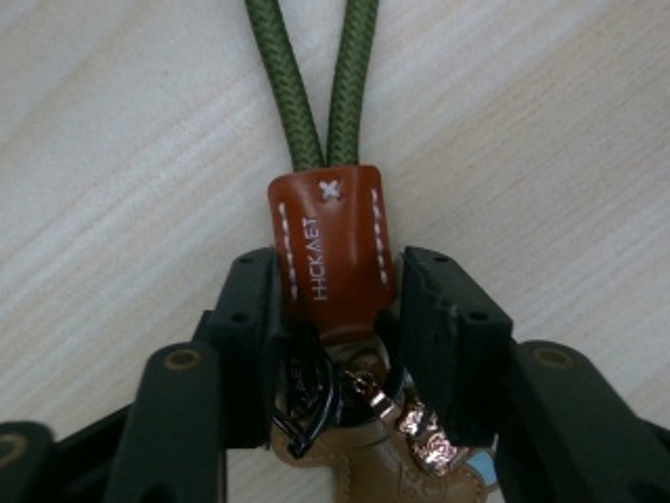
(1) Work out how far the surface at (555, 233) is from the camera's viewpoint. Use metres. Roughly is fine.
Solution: 0.12 m
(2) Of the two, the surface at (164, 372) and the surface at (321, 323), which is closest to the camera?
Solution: The surface at (164, 372)
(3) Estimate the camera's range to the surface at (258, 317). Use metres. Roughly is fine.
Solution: 0.07 m
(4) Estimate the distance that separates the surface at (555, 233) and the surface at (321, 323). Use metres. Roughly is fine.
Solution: 0.06 m
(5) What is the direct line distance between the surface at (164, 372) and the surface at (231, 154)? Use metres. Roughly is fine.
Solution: 0.06 m
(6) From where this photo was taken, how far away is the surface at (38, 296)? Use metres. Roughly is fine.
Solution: 0.11 m
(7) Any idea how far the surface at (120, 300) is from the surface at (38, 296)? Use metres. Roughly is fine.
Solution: 0.02 m
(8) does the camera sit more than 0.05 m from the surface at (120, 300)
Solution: Yep
